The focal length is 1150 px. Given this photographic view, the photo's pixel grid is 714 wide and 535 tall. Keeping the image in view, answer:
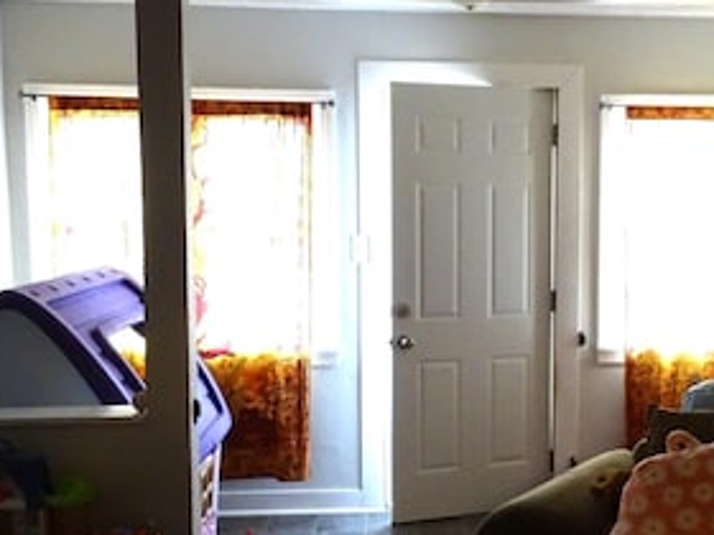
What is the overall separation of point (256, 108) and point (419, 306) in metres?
1.17

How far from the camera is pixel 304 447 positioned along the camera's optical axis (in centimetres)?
535

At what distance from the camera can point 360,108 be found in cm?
532

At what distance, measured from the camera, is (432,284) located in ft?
16.8

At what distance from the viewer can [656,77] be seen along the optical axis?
532 cm

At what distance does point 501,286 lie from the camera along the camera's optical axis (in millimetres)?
5226

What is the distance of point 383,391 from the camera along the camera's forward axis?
5.39m

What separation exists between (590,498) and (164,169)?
4.87ft

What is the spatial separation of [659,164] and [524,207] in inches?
27.7

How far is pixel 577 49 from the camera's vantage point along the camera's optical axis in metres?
5.32

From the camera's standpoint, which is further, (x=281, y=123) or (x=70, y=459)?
(x=281, y=123)

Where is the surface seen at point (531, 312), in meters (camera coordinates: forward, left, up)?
(5.29, -0.81, -0.21)

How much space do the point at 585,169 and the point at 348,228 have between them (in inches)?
45.2

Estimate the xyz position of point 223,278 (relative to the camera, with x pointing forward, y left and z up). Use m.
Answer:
(5.35, 0.60, -0.06)

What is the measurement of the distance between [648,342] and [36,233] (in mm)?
2866

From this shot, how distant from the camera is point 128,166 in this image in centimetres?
542

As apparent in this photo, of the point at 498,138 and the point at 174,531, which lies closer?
the point at 174,531

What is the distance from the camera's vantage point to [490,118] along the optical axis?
5161 millimetres

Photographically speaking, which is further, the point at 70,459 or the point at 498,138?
the point at 498,138

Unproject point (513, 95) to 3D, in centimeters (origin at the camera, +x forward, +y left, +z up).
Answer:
(519, -71, 78)

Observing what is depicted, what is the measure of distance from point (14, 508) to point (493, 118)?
2.80 m
